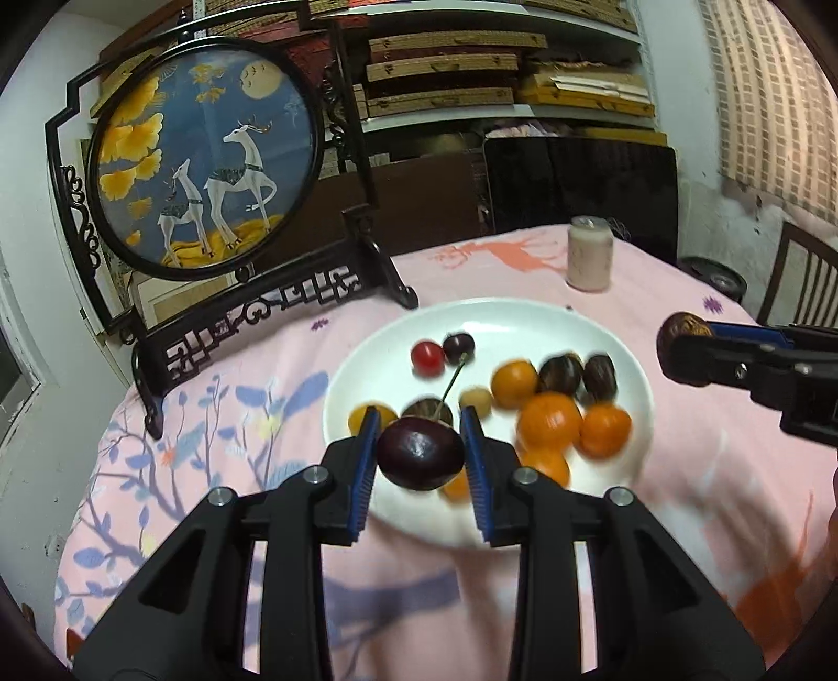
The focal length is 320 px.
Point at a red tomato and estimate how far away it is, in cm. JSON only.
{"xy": [428, 355], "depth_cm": 28.1}
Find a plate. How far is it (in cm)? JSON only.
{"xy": [367, 367], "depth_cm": 29.0}
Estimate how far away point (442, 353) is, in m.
0.288
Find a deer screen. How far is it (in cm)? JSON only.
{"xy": [205, 168], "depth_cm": 27.2}
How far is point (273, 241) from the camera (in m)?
0.360
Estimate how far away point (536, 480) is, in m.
0.075
